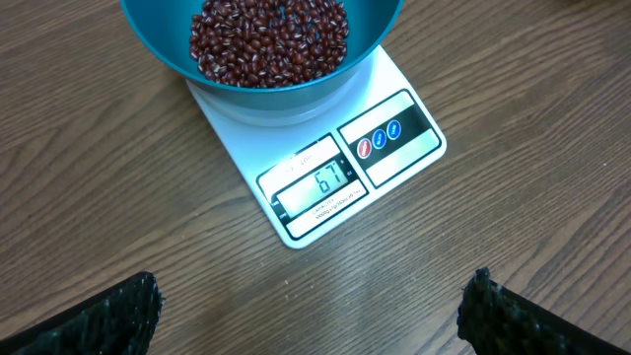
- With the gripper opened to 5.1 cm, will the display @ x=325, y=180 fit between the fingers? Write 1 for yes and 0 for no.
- 1
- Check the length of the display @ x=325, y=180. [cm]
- Estimated 5.1 cm.
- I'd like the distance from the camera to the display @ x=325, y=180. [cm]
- The depth is 24.1 cm.
